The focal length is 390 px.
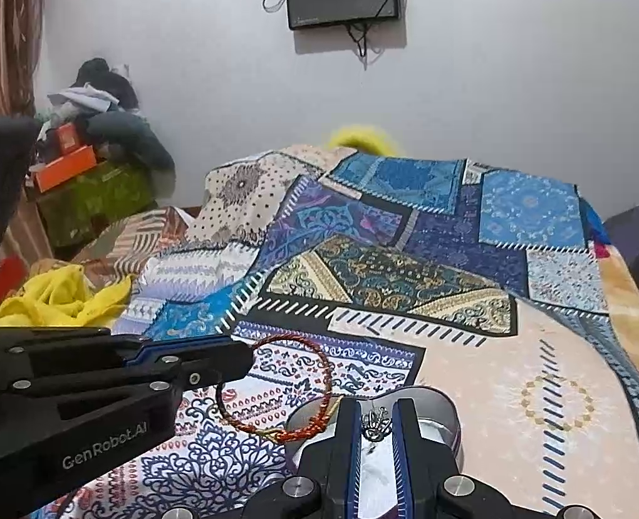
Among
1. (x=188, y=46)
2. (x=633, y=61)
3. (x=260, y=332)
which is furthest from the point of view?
(x=188, y=46)

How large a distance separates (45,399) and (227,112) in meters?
1.64

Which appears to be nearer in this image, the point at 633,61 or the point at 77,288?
the point at 77,288

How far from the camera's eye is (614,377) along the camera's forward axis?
8.86 inches

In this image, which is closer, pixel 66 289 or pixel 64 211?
pixel 66 289

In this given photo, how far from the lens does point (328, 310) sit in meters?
0.34

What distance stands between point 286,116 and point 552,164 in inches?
41.27

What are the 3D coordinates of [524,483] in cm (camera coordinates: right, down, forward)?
(11.1, 12.0, 16.3)

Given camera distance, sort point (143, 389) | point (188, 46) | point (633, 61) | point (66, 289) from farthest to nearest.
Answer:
point (188, 46)
point (633, 61)
point (66, 289)
point (143, 389)

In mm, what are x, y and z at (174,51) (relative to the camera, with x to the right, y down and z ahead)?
(-663, -944, 1465)

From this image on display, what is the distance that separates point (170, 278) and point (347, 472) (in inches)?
23.89

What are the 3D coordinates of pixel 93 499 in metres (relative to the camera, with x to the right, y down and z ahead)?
(-0.148, 0.139, 0.176)

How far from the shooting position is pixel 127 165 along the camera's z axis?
1603 millimetres

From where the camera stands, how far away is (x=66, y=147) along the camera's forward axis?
1.31 metres

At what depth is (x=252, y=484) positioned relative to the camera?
0.21 meters

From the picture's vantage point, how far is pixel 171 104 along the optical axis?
5.244ft

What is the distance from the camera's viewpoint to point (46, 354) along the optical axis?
0.13 metres

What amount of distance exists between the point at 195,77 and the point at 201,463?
5.437 ft

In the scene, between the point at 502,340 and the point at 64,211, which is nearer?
the point at 502,340

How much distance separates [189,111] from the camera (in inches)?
62.84

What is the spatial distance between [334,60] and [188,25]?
2.238 ft

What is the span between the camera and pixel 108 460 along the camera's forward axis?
9.0 centimetres

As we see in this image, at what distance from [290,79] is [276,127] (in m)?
0.21
